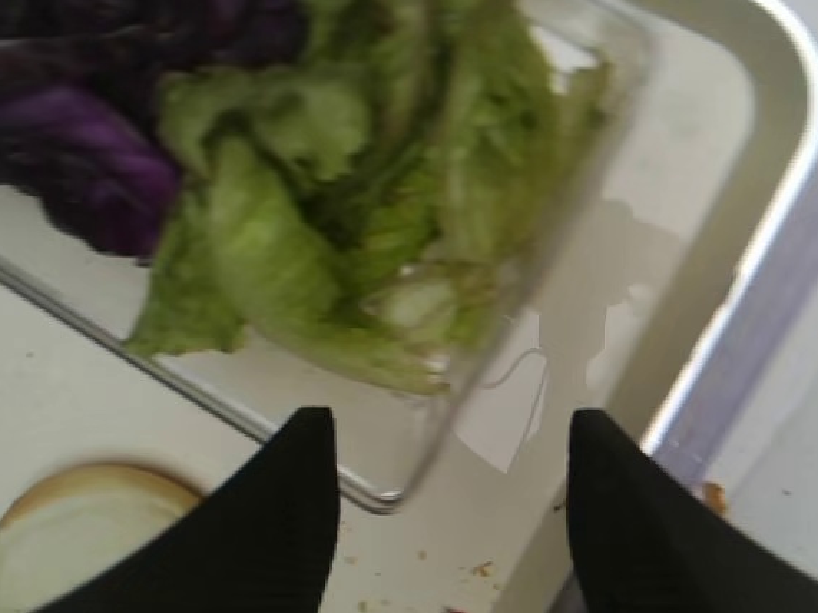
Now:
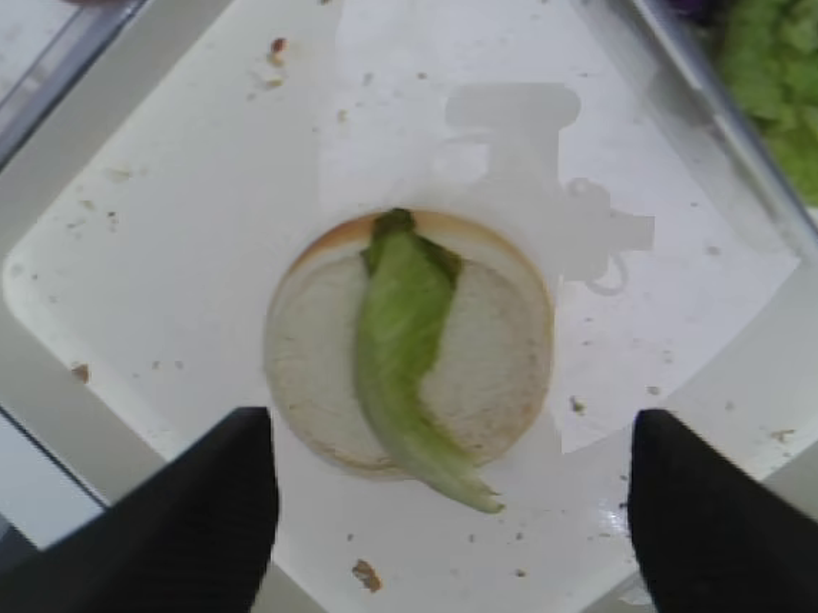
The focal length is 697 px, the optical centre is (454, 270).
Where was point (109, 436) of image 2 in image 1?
out of view
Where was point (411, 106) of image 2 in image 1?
[34, 380]
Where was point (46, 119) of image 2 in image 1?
out of view
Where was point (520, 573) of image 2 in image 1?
out of view
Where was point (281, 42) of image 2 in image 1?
out of view
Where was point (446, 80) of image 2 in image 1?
[50, 351]
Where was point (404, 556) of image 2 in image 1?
out of view
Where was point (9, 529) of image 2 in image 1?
out of view
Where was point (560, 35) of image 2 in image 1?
[119, 283]
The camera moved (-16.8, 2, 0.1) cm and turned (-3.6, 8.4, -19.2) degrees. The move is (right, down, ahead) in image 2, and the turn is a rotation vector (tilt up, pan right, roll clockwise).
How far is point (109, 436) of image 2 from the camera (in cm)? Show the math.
Match in image 1: out of view, so can't triangulate
Estimated depth ≈ 24.8 cm
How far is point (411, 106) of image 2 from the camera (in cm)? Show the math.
Match in image 1: (34, 380)
Lens distortion: small
Corrected for the turn = (34, 380) rotated by (3.6, -8.4, 19.2) degrees = (-125, 168)
Parallax in x = -125 - 411 = -536 px
Pixels from centre = -125 - 454 = -579 px
Depth = (focal length · move right - pixels from centre · move ahead) / parallax = (697 · (-16.8) - (-579) · 0.1) / (-536) = (-11709.6 - (-57.9)) / (-536) = -11651.7 / (-536) = 21.7 cm
